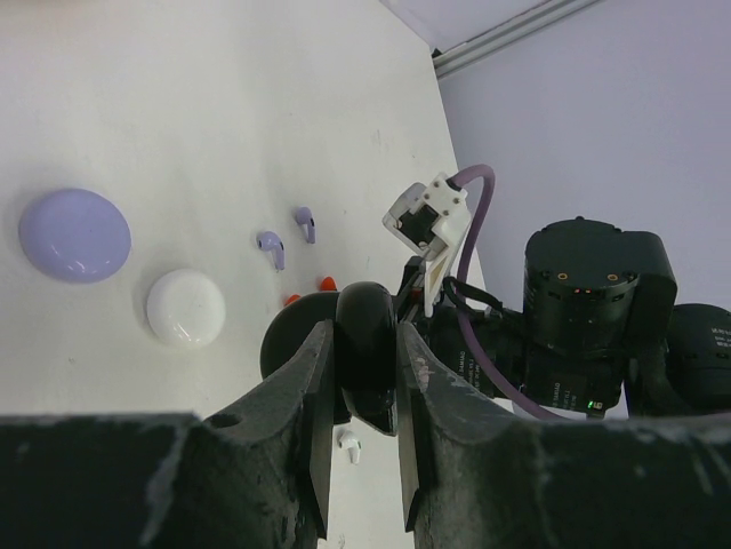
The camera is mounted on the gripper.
**Question:** Compute the depth of the surface at <163, 231> in camera coordinates.
**Answer:** Maybe 281 mm.

**Question:** Compute the depth of the surface at <656, 222> in camera coordinates.
**Answer:** Maybe 694 mm.

**Question:** Compute the depth of the surface at <489, 339> in camera coordinates.
**Answer:** Maybe 277 mm.

**Question:** Compute the depth of the surface at <223, 339> in camera coordinates.
**Answer:** Maybe 302 mm.

**Question:** Compute the depth of the surface at <572, 200> in camera coordinates.
**Answer:** Maybe 757 mm.

**Question:** Compute the depth of the surface at <414, 403> in camera coordinates.
**Answer:** Maybe 93 mm.

**Question:** Please report the distance between the lens and the surface at <547, 384>.
**Answer:** 262 mm or so.

**Question:** Compute the norm of the vector from the surface at <547, 384> to the surface at <489, 339>.
**Answer:** Roughly 42 mm.

